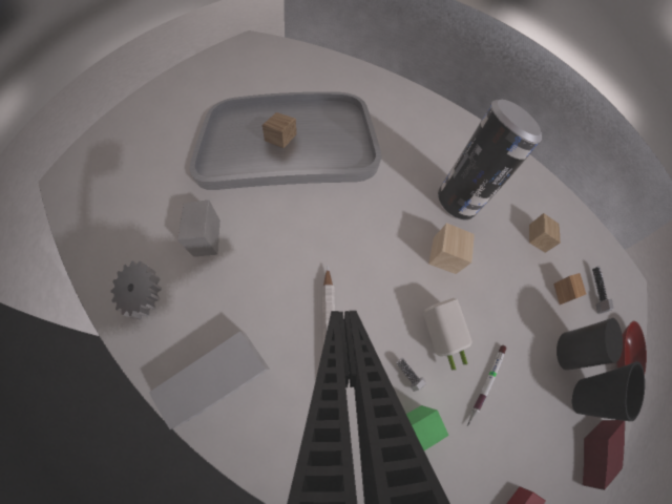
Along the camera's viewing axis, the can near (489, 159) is nineteen centimetres out.
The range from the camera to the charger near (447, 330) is nineteen centimetres.
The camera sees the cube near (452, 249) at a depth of twenty-two centimetres.
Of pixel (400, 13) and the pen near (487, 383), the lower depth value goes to the pen near (487, 383).
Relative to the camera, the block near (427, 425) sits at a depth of sixteen centimetres.
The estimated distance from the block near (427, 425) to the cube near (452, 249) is fifteen centimetres.
